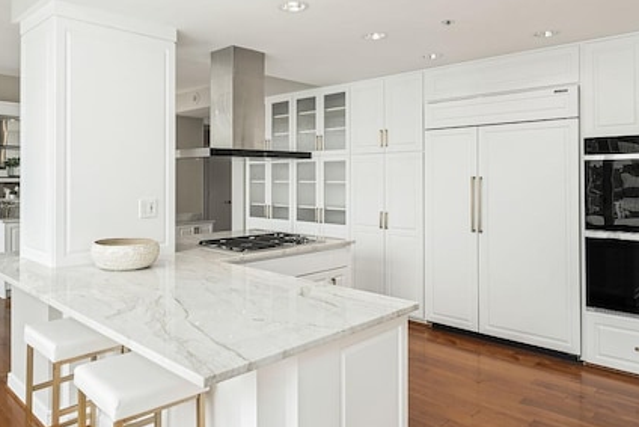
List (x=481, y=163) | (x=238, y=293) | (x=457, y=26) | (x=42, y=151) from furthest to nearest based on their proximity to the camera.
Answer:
(x=481, y=163) → (x=457, y=26) → (x=42, y=151) → (x=238, y=293)

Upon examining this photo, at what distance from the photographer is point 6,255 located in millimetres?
3118

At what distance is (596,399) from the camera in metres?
3.40

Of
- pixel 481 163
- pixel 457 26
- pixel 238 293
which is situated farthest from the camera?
pixel 481 163

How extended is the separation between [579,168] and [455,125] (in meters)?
1.02

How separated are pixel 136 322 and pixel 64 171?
4.71 feet

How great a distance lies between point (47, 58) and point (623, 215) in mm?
3835

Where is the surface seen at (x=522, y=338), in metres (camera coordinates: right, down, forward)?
(1.59, 1.00, 4.32)

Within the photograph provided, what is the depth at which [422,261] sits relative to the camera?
4915 millimetres

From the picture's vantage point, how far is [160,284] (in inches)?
93.7

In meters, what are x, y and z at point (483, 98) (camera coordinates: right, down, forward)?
(1.30, -0.92, 4.50)

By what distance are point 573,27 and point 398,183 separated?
1.85 m

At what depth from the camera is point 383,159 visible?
16.8 ft

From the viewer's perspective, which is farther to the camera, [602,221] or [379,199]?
[379,199]

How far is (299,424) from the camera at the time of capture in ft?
5.21

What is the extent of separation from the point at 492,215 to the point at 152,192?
2.75m

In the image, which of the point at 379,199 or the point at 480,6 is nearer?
the point at 480,6

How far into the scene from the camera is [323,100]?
18.2ft

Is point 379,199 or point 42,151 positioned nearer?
point 42,151

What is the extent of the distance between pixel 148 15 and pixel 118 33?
0.68 ft

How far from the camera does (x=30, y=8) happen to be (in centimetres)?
281

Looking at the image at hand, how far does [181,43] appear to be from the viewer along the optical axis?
144 inches

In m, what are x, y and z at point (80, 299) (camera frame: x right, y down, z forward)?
(-0.98, 0.35, 2.02)
